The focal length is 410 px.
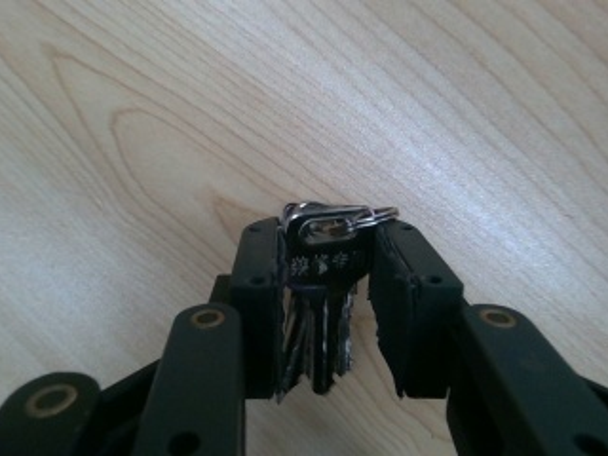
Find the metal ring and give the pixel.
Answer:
[356,217]

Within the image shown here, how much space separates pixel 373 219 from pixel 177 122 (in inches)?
2.70

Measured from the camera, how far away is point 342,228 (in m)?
0.100

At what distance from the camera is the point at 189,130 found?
0.420 feet

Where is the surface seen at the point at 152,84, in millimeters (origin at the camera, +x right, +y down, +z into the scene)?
(-48, -45, 128)

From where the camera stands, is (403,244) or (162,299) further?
(162,299)

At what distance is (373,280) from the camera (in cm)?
9.9

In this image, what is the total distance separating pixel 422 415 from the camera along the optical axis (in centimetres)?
12.7

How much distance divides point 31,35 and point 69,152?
0.131ft

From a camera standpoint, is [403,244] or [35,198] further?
[35,198]

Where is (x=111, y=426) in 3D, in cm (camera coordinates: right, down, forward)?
(-2.8, 2.9, 5.9)

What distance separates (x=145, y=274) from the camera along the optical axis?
0.129 m

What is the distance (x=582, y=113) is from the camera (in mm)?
126

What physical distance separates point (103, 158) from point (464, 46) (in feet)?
0.384

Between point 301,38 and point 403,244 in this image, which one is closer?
point 403,244

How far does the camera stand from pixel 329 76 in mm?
127

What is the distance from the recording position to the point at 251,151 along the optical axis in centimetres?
12.8

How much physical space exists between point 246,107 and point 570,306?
116 mm
